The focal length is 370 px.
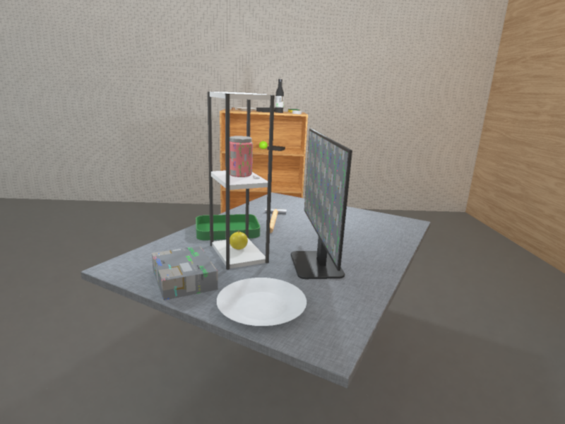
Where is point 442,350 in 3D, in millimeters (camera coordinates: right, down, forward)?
(858, 744, 1998)

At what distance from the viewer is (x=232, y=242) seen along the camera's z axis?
142.6 centimetres

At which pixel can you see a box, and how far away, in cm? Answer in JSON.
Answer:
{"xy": [183, 272], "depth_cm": 115.4}

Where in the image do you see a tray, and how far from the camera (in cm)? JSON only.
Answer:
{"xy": [220, 225], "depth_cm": 175.0}

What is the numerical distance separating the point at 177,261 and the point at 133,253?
0.298 metres

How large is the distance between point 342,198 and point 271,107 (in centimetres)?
40.7

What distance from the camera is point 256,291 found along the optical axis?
1.184 m

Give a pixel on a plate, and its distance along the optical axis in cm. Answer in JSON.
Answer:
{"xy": [261, 302], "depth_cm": 112.8}

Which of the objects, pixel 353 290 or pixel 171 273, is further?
pixel 353 290

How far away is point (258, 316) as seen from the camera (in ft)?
3.457

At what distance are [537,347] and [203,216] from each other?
1.947m

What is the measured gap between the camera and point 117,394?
5.328 ft

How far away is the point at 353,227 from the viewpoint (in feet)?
5.902

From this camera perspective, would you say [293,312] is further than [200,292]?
No

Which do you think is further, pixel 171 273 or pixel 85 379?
pixel 85 379

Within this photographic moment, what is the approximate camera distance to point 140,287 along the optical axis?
118.8cm

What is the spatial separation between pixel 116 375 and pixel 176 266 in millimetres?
906

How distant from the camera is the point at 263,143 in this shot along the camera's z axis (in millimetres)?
2837

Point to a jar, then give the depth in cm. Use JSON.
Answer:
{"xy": [241, 156], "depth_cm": 132.7}

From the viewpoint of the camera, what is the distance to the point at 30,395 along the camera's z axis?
1.600 meters

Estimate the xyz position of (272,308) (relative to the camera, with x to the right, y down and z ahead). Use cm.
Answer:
(-3.0, 28.4, 109.7)
